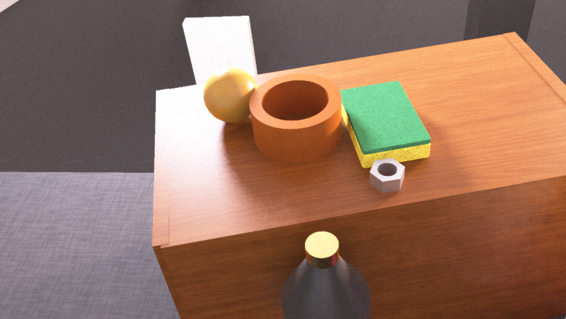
Prompt: Estimate the distance between the camera and the ball near (x=229, y=93).
Response: 0.637 m

Prompt: Please compute the straight-line distance between the sponge near (x=383, y=123) and pixel (x=77, y=164).
Response: 2.042 m

Prompt: Next, the distance between pixel (x=374, y=292) and the nut near (x=385, y=181).
Response: 0.162 m

Prompt: how far between the ball near (x=229, y=93) and pixel (x=21, y=312)
Response: 0.504 m

Prompt: how far past the sponge near (x=383, y=123) is pixel (x=21, y=312), depth-wise
Response: 0.235 m

